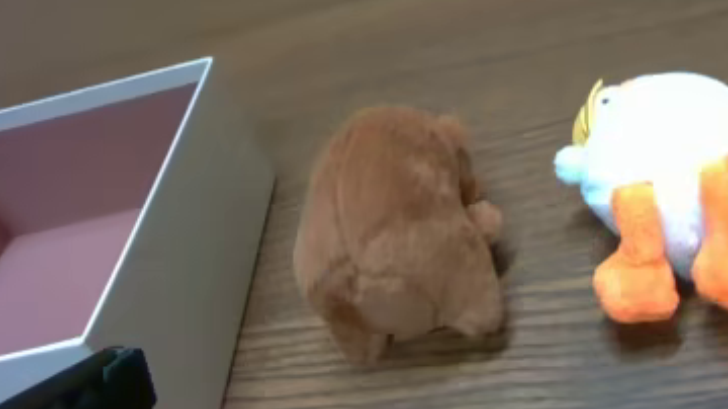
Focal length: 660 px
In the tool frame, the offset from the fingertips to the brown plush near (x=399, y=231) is 2.2 cm left, 6.6 cm down and 14.8 cm forward.
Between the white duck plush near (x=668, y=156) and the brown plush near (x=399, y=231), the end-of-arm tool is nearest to the brown plush.
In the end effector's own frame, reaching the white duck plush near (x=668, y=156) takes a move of 8.5 cm right, 4.2 cm down and 16.5 cm forward.
